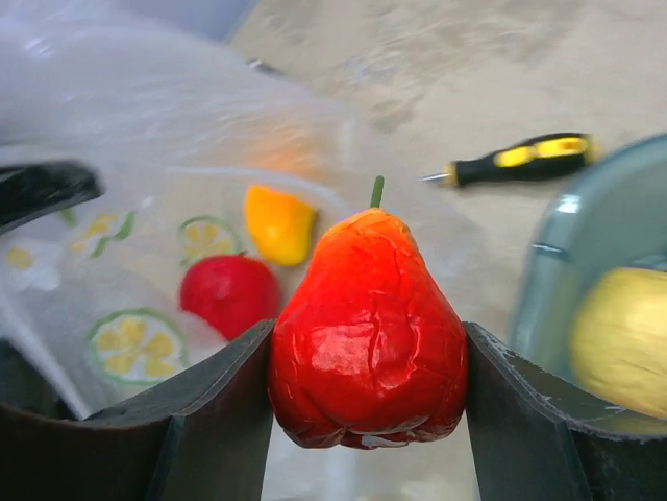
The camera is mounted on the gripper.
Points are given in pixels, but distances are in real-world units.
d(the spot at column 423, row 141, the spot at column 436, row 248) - 16.5 centimetres.
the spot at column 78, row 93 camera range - 20.3 centimetres.
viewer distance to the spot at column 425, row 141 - 37.9 centimetres.
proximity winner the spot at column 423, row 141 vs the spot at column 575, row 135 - The spot at column 575, row 135.
